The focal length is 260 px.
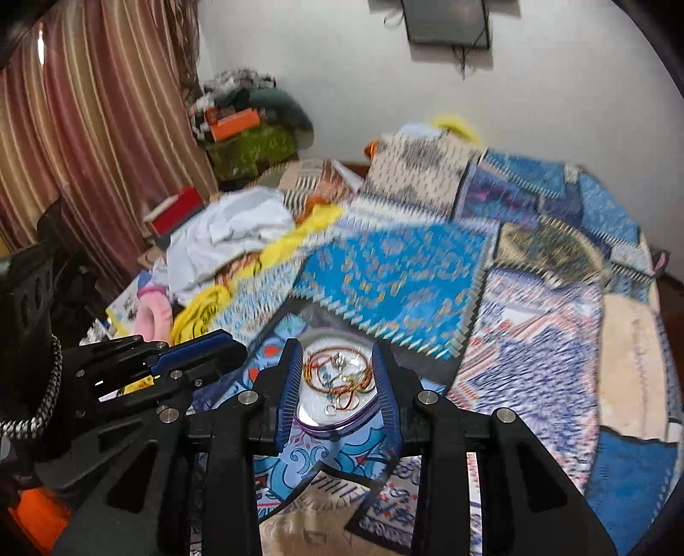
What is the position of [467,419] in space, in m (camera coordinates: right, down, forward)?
(0.040, 0.041, 0.065)

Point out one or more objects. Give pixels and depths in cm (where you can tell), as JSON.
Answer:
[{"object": "clear round container", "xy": [342, 429]}, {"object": "patchwork quilt", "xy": [406, 273], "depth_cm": 32.0}]

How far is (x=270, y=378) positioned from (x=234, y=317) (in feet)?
0.975

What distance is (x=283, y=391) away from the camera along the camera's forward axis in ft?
0.269

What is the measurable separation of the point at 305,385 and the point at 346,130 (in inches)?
62.28

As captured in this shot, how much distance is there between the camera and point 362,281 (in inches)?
12.51

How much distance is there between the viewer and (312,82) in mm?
1261

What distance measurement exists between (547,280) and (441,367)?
19.3cm

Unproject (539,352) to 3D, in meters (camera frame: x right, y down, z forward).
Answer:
(0.182, 0.061, 0.175)

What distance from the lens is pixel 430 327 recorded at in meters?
0.264

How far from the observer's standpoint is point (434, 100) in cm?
104.3

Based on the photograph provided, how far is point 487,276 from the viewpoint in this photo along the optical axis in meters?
0.282

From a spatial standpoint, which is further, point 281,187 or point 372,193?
point 281,187

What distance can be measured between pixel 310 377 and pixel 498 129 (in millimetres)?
1419

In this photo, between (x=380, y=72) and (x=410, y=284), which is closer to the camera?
(x=410, y=284)

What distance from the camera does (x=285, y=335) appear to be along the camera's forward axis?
282 millimetres

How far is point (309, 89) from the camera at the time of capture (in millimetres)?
1306

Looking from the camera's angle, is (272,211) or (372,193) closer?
(372,193)
